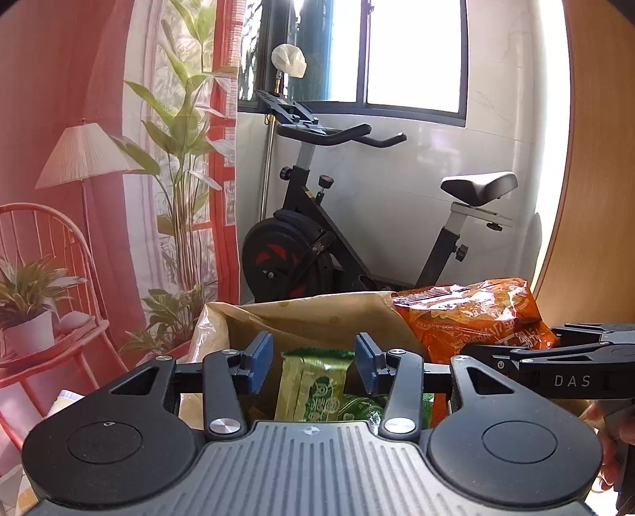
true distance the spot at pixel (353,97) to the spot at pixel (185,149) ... 923mm
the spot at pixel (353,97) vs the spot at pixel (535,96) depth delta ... 547mm
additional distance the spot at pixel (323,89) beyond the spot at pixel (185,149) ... 630mm
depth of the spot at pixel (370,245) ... 1303mm
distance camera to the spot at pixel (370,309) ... 282mm
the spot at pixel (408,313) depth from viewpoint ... 260mm
